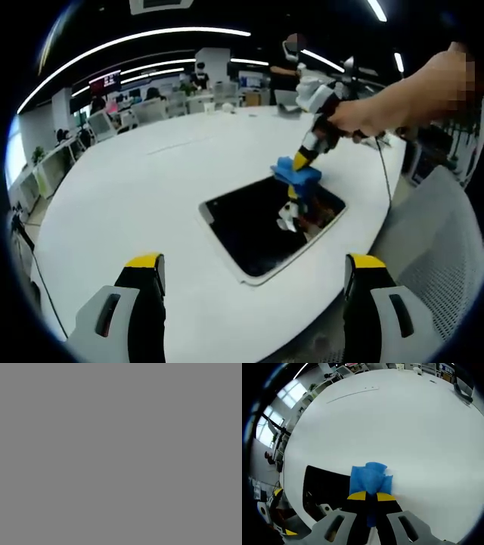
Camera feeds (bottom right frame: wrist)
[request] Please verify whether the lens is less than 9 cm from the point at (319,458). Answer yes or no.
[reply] no
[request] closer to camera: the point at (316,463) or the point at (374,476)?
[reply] the point at (374,476)
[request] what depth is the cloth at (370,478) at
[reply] approx. 10.7 cm
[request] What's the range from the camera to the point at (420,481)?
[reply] approx. 11.6 cm
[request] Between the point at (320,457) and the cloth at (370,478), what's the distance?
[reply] approx. 16.7 cm
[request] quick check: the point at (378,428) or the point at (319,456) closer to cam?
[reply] the point at (378,428)
